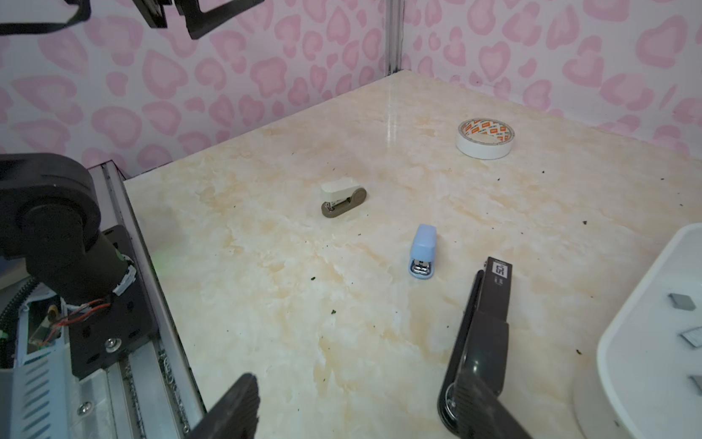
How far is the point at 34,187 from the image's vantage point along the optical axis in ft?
0.747

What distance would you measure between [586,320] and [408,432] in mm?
200

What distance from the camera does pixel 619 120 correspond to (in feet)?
1.671

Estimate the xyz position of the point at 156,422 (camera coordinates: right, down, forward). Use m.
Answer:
(-0.163, 0.159, 0.236)

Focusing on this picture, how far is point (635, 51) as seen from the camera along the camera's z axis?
18.10 inches

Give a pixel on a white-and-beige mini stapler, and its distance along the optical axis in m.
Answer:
(341, 197), 0.384 m

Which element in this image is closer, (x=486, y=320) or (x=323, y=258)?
(x=486, y=320)

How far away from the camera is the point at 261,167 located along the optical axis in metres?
0.494

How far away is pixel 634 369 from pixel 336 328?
0.260 m

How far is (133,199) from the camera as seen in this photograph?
1.496 feet

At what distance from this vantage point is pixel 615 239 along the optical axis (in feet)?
1.091

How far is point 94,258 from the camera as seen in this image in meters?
0.285

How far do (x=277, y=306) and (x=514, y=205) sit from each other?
329 mm

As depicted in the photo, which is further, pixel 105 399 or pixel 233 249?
pixel 233 249

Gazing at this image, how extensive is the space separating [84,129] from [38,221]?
375 millimetres

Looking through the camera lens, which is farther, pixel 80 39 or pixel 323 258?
pixel 80 39

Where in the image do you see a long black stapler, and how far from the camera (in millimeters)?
(486, 322), 217 millimeters

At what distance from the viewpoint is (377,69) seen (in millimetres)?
838

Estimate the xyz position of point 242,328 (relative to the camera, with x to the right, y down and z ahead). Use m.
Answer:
(-0.111, 0.104, 0.289)
